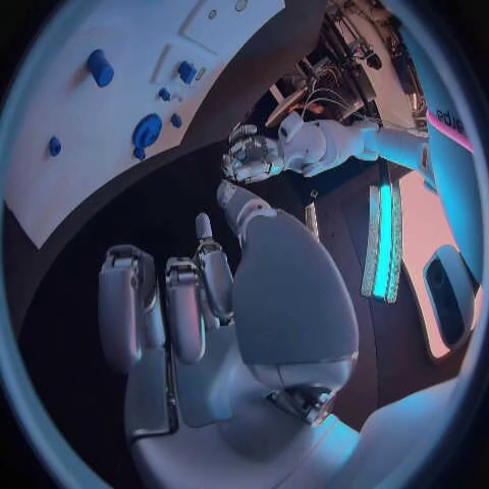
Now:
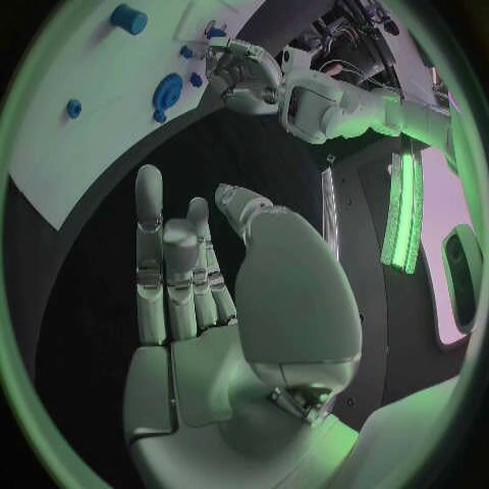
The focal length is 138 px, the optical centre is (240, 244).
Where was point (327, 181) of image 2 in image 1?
[311, 217]
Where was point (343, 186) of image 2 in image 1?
[326, 221]
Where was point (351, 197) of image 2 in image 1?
[334, 230]
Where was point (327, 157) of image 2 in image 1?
[311, 193]
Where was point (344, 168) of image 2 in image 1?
[327, 203]
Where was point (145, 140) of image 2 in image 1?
[126, 173]
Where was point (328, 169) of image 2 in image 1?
[312, 204]
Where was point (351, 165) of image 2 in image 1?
[334, 199]
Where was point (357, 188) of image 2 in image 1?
[339, 221]
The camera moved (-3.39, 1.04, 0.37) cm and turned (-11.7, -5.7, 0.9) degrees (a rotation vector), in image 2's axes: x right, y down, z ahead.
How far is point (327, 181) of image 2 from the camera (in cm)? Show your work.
In image 1: (311, 217)
Lens distortion: too large to triangulate
Estimated depth ≈ 202.4 cm
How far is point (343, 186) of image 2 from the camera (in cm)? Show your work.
In image 1: (326, 221)
Lens distortion: too large to triangulate
Estimated depth ≈ 169.5 cm
